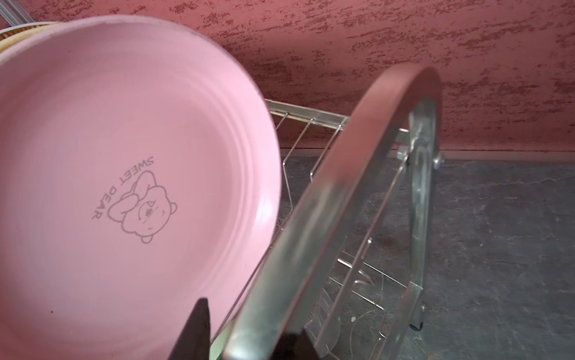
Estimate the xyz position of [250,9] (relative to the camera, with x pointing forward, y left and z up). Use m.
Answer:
(0.420, 0.059, 0.250)

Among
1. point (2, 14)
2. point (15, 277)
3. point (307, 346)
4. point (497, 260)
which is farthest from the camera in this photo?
point (2, 14)

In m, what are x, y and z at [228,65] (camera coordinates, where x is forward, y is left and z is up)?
(0.158, 0.035, 0.063)

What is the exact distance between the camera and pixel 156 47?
5.23 inches

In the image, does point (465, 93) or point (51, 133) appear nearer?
point (51, 133)

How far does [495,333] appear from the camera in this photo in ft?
1.34

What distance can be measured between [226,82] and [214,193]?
0.07m

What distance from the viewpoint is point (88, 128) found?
0.13 meters

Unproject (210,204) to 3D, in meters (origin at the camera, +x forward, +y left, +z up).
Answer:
(0.196, 0.056, -0.016)

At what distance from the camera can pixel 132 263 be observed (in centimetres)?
16.3

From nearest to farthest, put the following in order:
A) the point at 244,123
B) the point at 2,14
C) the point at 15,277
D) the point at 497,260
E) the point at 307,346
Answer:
the point at 307,346 → the point at 15,277 → the point at 244,123 → the point at 497,260 → the point at 2,14

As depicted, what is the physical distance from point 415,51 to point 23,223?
1.574 feet

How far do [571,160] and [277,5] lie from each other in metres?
0.49

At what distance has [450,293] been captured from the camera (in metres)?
0.44

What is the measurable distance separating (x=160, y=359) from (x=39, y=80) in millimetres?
161

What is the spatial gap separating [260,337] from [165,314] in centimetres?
14.5

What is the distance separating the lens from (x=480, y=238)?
470 millimetres

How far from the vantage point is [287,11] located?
1.353 feet

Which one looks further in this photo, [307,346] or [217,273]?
[217,273]

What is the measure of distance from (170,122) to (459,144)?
54.8 cm

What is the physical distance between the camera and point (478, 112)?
49.7cm

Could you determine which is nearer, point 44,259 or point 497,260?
point 44,259

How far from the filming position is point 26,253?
12.1cm
